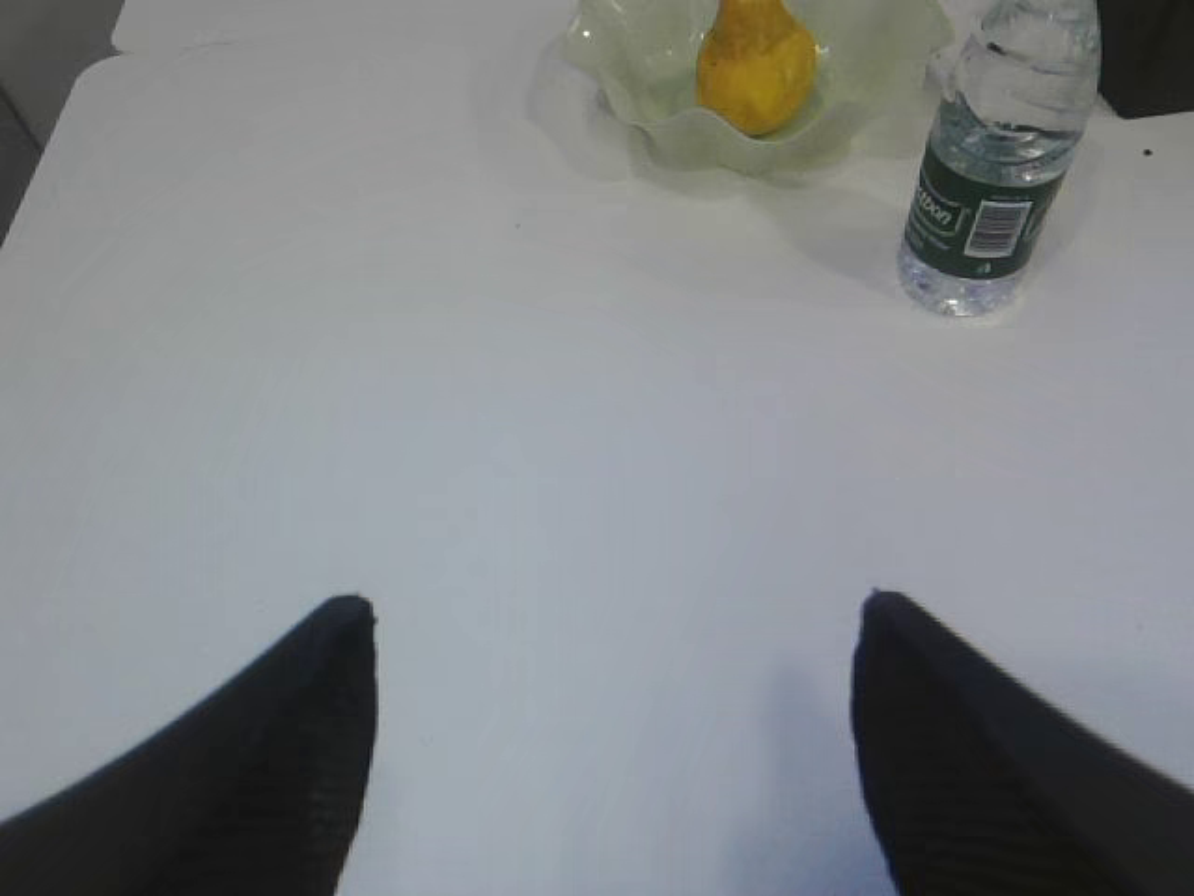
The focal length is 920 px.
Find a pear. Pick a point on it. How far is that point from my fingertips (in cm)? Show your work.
Where the fingertips would meet: at (614, 659), depth ≈ 12.0 cm
Pear: at (756, 64), depth ≈ 49.2 cm
Forward = object depth - fingertip depth = 49.2 - 12.0 = 37.2 cm
Right of the fingertips ≈ 8.2 cm
Down from the fingertips ≈ -22.0 cm
Distance = sqrt(forward^2 + right^2 + down^2) = sqrt(37.2^2 + 8.2^2 + (-22.0)^2) = 44.0 cm
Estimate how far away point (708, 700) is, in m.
0.33
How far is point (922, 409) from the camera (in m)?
0.40
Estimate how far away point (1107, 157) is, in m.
0.50
